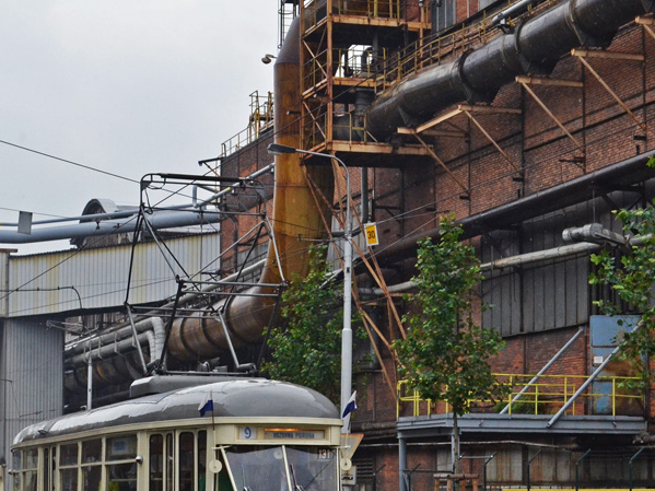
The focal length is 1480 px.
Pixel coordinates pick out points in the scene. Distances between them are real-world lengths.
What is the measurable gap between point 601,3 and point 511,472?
11484 mm

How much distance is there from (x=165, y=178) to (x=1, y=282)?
1452 inches

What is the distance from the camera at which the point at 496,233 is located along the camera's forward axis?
135ft

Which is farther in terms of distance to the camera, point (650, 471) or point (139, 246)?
point (139, 246)

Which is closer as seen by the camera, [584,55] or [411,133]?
[584,55]

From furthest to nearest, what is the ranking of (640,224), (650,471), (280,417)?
(650,471)
(640,224)
(280,417)

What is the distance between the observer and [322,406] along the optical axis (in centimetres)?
1555

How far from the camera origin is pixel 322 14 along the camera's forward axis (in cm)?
4614

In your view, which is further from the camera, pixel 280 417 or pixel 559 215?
pixel 559 215

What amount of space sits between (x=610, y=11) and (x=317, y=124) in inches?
513

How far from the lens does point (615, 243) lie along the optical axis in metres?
30.9

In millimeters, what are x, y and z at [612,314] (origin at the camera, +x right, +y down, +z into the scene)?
(6243, 1516, 32762)

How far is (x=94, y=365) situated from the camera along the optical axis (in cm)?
6200

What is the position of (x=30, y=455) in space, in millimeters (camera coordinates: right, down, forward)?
(-4278, 3018, 21066)

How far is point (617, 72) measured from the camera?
36.4 metres

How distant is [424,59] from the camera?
4502 centimetres

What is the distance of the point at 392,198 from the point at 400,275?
2.94 metres

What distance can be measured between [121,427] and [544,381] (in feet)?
76.7

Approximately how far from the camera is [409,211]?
151 ft

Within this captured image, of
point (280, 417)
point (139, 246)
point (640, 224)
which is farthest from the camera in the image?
point (139, 246)

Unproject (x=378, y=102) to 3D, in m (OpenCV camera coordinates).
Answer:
(1.51, -4.21, 44.05)

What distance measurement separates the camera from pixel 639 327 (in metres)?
25.7

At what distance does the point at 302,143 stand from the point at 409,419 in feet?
41.6
